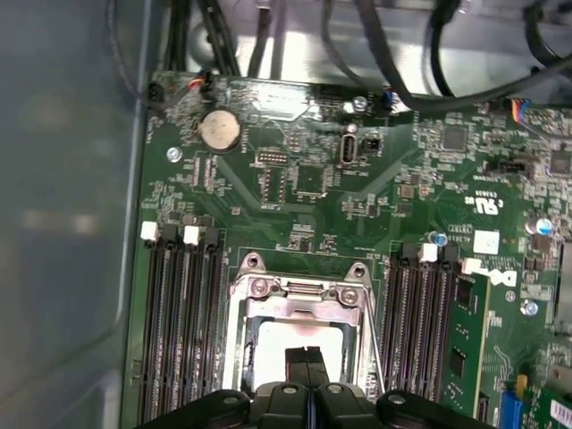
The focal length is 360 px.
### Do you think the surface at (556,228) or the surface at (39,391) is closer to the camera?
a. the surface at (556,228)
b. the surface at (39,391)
b

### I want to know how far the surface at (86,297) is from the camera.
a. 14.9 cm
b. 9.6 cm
a

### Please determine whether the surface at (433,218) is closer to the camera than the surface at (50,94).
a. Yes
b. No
b

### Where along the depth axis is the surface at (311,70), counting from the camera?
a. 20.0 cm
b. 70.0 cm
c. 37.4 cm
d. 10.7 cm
a

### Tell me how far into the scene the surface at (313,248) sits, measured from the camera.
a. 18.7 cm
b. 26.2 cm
a

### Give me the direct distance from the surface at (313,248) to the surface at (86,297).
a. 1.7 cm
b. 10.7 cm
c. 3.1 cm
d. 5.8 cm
b

